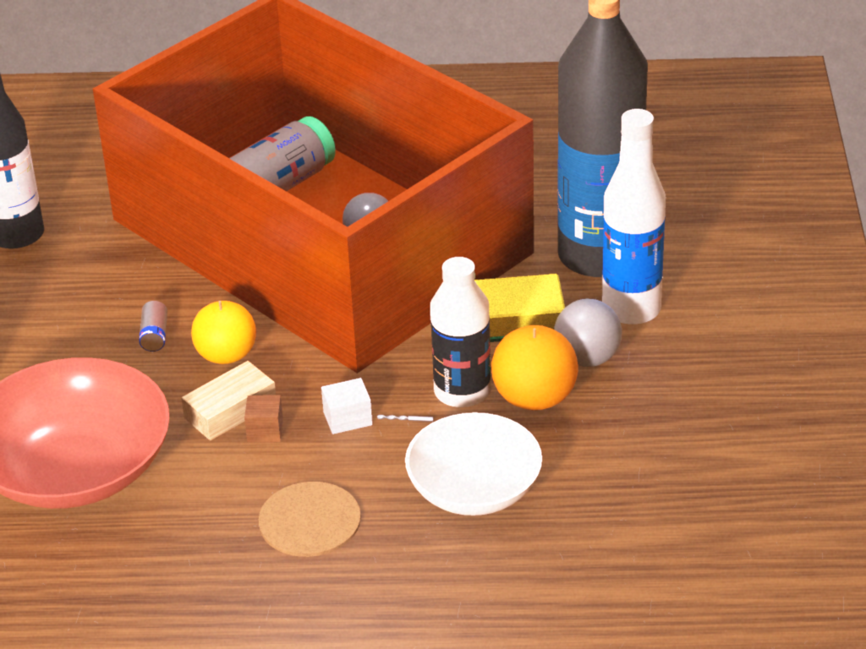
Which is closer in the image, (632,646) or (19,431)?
(632,646)

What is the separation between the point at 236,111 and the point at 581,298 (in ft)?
1.520

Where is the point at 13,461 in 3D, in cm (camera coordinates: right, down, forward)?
(-39.8, 13.0, 207.1)

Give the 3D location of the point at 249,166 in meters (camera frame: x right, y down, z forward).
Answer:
(-0.196, -0.168, 2.335)

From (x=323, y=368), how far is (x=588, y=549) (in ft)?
1.179

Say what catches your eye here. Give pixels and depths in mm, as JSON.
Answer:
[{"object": "block", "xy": [225, 400], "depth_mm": 2098}, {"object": "bottle", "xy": [594, 128], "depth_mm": 2151}]

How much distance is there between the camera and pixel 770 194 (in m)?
2.369

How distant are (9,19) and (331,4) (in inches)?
24.43

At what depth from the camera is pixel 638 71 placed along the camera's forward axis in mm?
2132

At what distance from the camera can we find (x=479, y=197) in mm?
2186

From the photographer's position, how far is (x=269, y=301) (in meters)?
2.220

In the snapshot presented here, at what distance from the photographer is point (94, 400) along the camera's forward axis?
6.946 feet

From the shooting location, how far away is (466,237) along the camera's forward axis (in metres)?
2.201

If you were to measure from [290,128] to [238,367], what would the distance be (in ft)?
1.172

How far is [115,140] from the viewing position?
7.499ft

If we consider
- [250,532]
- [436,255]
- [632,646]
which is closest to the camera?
[632,646]

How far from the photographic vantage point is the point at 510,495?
6.613 ft

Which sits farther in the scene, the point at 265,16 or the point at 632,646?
the point at 265,16
